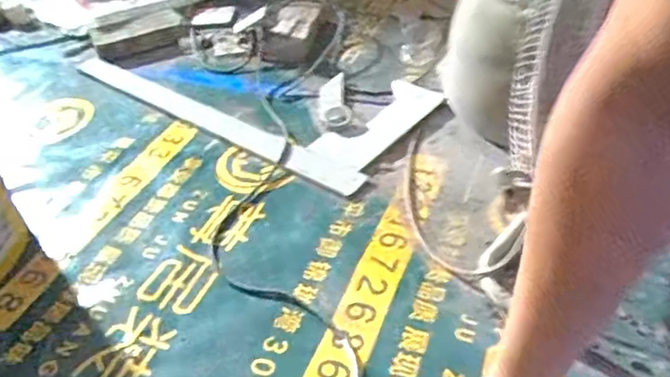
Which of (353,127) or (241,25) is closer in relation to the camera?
(353,127)

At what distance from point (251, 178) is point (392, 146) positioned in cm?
25.2

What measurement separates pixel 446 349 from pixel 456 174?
34.1 centimetres

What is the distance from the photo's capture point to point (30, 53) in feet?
4.667

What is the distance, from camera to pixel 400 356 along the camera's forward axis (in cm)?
77.3

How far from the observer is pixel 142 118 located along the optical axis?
47.50 inches

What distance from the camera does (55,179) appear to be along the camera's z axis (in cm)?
109.5

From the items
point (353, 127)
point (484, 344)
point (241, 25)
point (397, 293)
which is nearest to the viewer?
point (484, 344)

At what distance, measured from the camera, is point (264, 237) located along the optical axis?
3.115 ft

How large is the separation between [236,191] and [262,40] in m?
0.463

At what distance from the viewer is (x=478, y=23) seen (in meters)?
0.988

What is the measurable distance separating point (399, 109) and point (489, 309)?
48.2 cm

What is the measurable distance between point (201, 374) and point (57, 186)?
1.637 ft

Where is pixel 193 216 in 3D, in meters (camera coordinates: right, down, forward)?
(-0.228, 0.046, 0.993)

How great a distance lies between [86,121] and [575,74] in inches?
43.08

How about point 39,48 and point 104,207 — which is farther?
point 39,48

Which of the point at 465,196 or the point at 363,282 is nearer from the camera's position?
the point at 363,282

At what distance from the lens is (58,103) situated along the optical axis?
4.150 ft

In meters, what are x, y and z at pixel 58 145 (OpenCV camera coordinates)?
(-0.529, -0.083, 1.184)

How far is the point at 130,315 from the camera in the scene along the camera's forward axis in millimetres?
849

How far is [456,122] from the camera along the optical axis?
1124 mm

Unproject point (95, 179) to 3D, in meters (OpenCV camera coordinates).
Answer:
(-0.419, -0.015, 1.080)

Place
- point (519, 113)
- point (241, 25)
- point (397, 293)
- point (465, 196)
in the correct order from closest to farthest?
point (519, 113) < point (397, 293) < point (465, 196) < point (241, 25)
